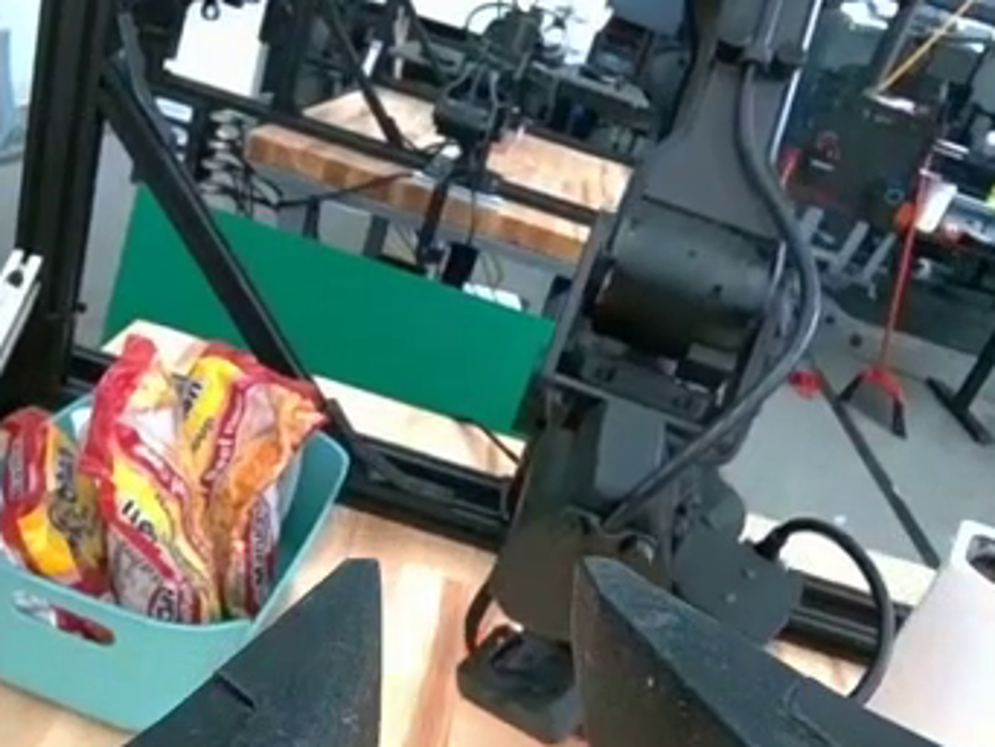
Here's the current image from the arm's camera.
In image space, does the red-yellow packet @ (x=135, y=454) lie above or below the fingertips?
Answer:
Above
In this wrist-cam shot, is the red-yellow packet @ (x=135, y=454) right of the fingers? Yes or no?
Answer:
No
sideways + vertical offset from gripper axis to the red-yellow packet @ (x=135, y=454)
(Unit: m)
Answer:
left 0.136 / down 0.087
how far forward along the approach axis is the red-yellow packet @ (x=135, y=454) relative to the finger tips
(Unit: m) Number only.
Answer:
0.289
